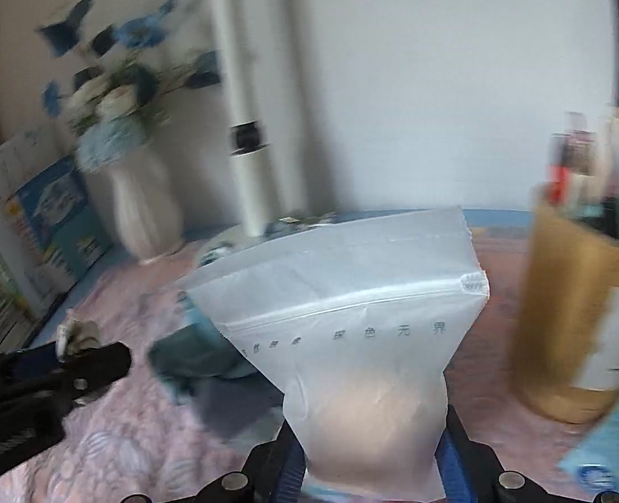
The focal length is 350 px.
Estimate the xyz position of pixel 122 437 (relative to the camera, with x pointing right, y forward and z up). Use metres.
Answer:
(-0.162, 0.228, -0.139)

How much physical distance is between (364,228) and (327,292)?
0.064ft

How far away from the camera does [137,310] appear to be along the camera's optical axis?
36.8 cm

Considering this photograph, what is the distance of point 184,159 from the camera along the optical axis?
49.6 centimetres

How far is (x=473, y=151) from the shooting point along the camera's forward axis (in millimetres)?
381

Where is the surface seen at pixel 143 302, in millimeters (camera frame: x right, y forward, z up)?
(-199, 380, -50)

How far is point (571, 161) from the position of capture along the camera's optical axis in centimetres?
12.9

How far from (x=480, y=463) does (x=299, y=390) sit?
0.183ft

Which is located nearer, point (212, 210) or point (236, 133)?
point (236, 133)

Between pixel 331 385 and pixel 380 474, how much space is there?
0.04 metres

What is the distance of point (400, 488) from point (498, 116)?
1.306 feet

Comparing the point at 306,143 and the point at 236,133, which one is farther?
the point at 306,143

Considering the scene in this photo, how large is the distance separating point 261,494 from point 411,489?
0.192ft

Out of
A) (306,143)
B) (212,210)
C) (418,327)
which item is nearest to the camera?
(418,327)

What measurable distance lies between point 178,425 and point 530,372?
0.818ft

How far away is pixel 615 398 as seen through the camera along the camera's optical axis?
132mm

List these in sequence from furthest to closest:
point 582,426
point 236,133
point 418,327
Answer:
1. point 236,133
2. point 582,426
3. point 418,327

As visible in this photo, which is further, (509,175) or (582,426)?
(509,175)

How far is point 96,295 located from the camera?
431mm

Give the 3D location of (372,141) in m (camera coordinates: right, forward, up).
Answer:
(0.072, 0.416, 0.138)

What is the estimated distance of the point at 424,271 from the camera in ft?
0.28

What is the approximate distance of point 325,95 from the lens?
39.7cm

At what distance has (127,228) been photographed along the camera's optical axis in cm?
45.5
